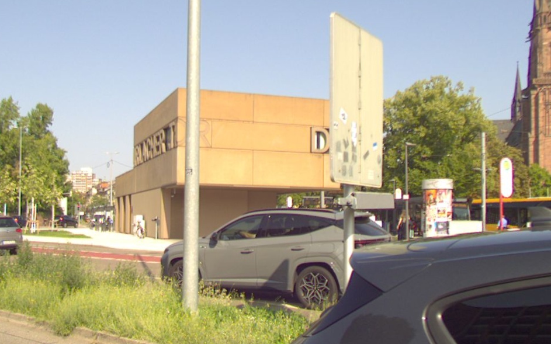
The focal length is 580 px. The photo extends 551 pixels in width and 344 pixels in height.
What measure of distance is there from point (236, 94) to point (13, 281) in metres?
22.5

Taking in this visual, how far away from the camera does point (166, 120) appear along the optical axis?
30.8m

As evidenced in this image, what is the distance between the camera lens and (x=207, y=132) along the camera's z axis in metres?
29.3

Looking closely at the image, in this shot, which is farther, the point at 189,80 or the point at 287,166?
the point at 287,166

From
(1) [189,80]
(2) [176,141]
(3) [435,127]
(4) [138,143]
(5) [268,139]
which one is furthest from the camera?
(3) [435,127]

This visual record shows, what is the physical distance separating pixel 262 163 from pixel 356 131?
2436 centimetres

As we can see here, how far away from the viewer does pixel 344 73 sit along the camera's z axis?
19.3 feet

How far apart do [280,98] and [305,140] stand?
8.31 feet

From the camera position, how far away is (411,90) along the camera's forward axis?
8242 cm

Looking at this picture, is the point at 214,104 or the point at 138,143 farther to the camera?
the point at 138,143

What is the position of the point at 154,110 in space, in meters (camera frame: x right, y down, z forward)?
(-7.10, -3.54, 33.78)

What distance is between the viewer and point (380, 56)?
6.64 m

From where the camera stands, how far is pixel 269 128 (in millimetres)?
30645

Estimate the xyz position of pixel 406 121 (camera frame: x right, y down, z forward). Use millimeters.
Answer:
(17138, -6471, 80671)

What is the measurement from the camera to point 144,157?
3639cm

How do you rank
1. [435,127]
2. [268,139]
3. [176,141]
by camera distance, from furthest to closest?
[435,127], [268,139], [176,141]

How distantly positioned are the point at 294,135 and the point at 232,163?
147 inches

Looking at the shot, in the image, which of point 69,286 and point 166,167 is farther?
point 166,167

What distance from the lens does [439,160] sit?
81.4m

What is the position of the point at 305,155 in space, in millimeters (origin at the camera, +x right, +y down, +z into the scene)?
(1543, -857, 31387)

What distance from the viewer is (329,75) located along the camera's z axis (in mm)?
5717

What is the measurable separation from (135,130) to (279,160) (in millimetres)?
13428

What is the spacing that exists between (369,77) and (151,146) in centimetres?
2943
